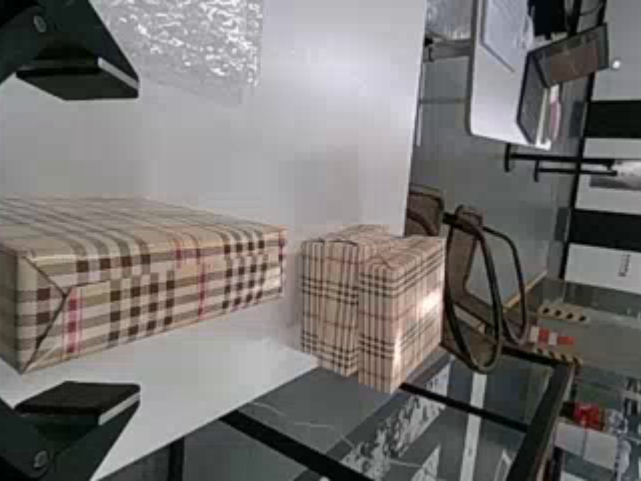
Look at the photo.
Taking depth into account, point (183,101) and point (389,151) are 26.9cm apart.
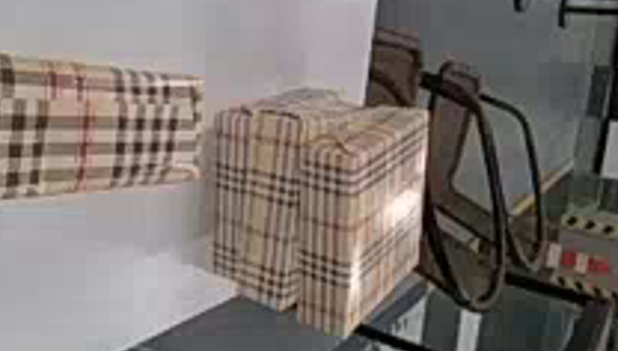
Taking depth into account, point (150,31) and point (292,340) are 219.0cm apart.
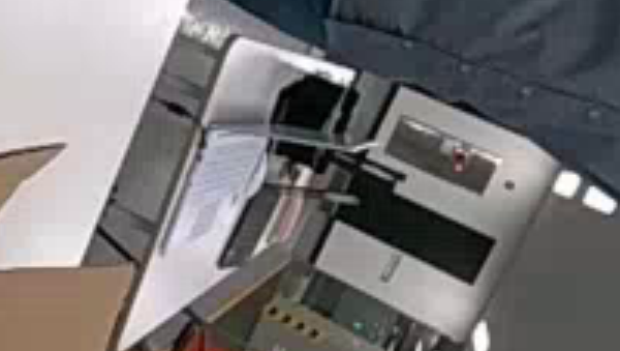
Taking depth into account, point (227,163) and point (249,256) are 65.3cm apart.
